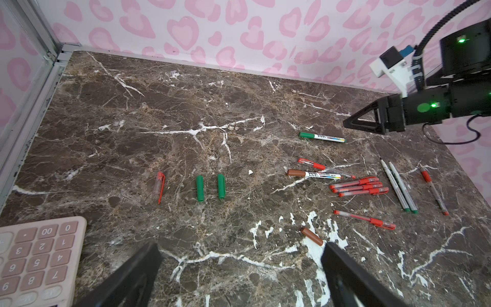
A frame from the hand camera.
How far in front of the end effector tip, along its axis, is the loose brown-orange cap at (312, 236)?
Roughly 15.6 cm ahead of the tips.
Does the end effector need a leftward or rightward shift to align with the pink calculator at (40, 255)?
Left.
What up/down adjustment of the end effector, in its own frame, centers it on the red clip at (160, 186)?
The gripper's vertical error to the red clip at (160, 186), expressed in its own frame, is 9.1 cm down.
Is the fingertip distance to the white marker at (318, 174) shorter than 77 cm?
yep
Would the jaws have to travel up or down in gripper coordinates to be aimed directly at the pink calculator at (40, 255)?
The gripper should go down.
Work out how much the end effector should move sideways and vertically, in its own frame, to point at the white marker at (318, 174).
It's 18.3 cm right and 12.6 cm down in the gripper's frame.
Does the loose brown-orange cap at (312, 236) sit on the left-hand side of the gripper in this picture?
nope
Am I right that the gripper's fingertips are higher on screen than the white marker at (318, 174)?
Nope.
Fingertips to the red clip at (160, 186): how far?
It measures 24.0 cm.
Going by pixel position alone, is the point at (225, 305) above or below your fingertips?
In the photo, the point at (225, 305) is below the fingertips.
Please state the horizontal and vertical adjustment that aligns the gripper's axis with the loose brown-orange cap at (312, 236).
You'd move 13.8 cm right and 18.3 cm down.
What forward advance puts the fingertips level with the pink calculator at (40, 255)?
The pink calculator at (40, 255) is 7.7 cm ahead.
